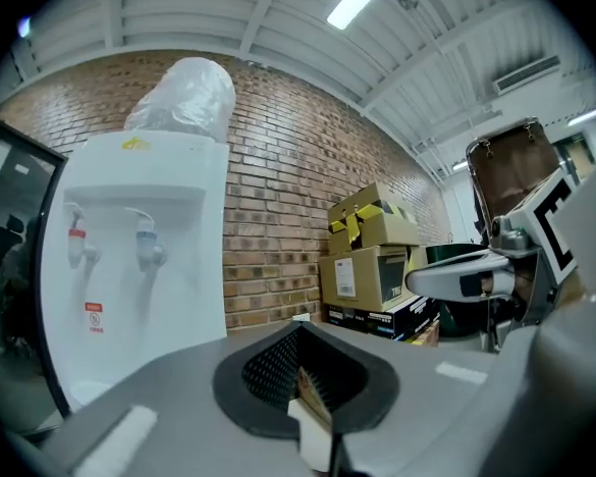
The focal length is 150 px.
Question: Depth of point (271, 159) from the viewer?
Answer: 76.9 cm or so.

Question: Work out how far point (354, 161) is from point (366, 146).
Answer: Roughly 43.4 cm in a straight line.

Question: How far off is point (354, 161) from whoever took this picture?
Answer: Maybe 116.3 cm.

Question: Point (271, 159) from point (383, 305), distance?
Answer: It's about 83.2 cm.

Question: What depth would a depth sensor at the camera report for point (326, 128)?
Answer: Estimated at 109.4 cm.

Question: Tell me if point (383, 305) is nearer to the camera than 80 cm.
Answer: Yes

